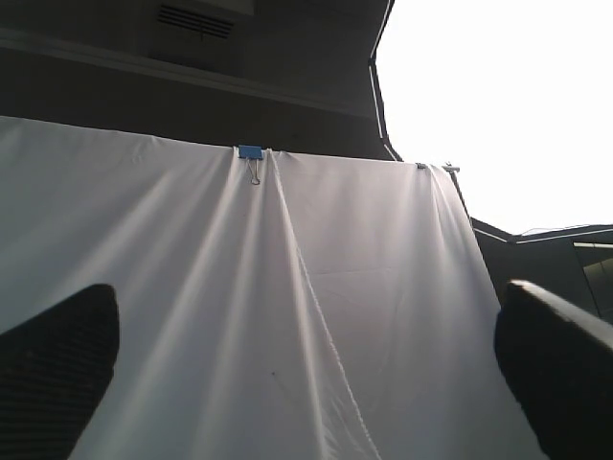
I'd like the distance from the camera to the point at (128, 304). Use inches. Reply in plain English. The depth at the point at (128, 304) is 19.3 inches.
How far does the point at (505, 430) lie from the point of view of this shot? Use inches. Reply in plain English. The distance from the camera to the point at (505, 430) comes out to 22.1 inches.
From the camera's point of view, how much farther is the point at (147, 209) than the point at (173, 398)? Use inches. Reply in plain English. Seen from the camera, the point at (147, 209) lies further off than the point at (173, 398) by about 3.7 inches.
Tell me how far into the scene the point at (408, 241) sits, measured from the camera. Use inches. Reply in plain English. Relative to the camera, the point at (408, 241) sits at a depth of 25.3 inches.
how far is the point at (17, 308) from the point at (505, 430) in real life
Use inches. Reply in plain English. The distance of the point at (505, 430) from the point at (17, 308) is about 21.6 inches.
